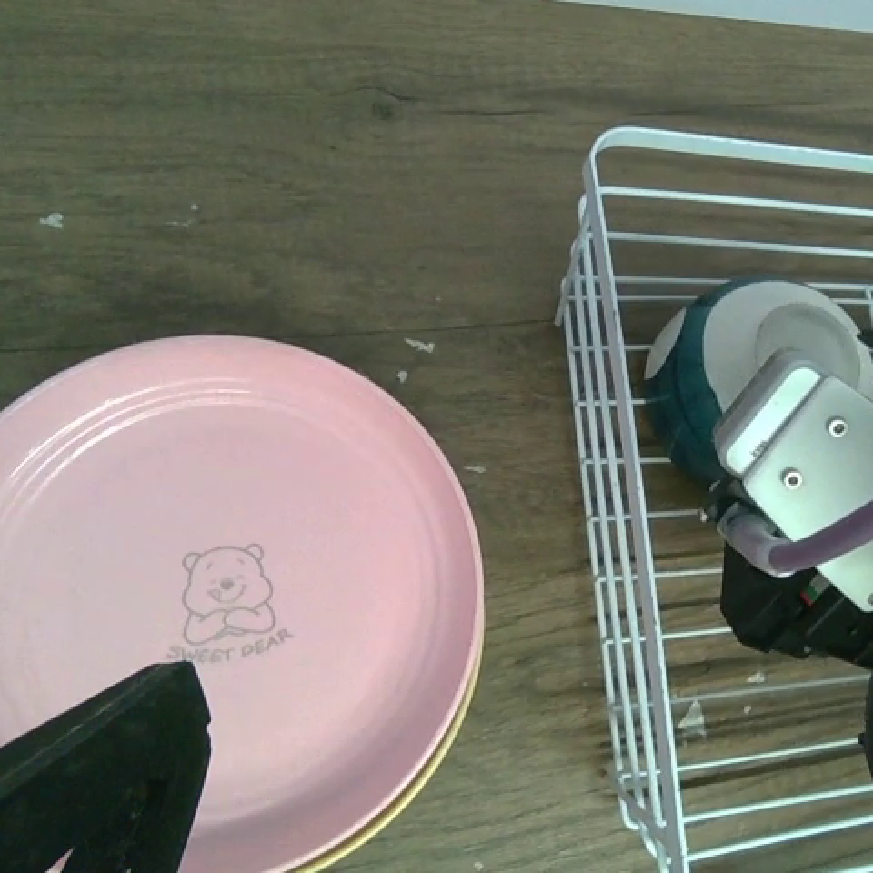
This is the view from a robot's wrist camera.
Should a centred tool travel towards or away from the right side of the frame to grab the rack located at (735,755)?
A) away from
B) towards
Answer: B
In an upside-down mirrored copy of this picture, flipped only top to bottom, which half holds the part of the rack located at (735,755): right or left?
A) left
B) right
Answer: B
